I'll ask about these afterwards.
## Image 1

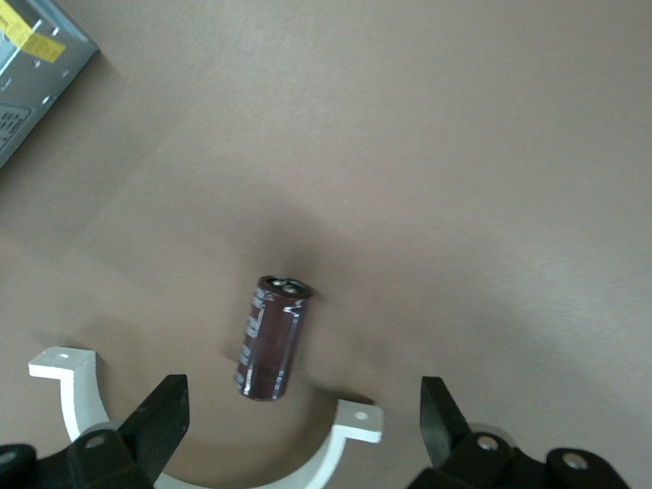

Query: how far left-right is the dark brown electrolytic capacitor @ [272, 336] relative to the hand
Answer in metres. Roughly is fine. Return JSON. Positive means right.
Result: {"right_m": -0.02}
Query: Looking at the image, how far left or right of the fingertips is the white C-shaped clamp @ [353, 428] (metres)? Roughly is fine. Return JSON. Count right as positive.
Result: {"right_m": 0.02}
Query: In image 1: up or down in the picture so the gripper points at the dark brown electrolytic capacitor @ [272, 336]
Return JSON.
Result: {"result": "up"}
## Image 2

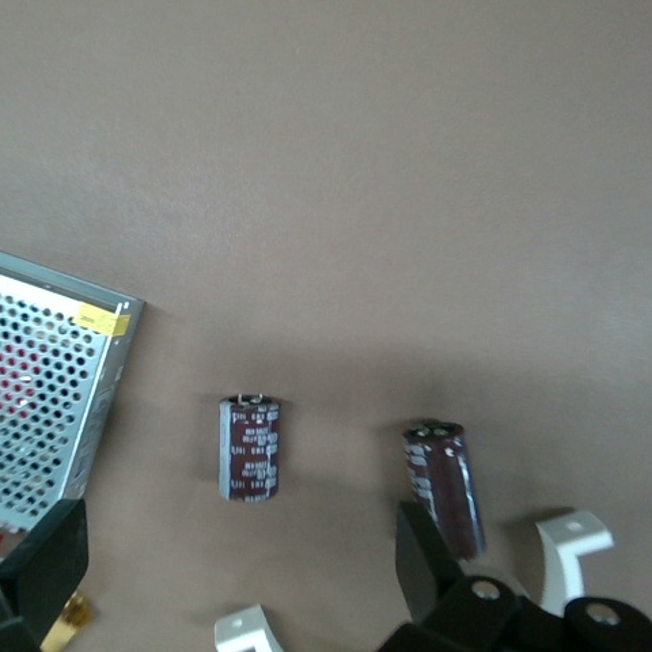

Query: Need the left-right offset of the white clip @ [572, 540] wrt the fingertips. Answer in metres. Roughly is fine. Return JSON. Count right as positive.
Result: {"right_m": 0.15}
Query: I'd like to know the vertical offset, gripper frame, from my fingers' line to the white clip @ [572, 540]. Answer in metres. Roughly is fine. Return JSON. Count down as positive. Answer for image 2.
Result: {"down_m": 0.04}
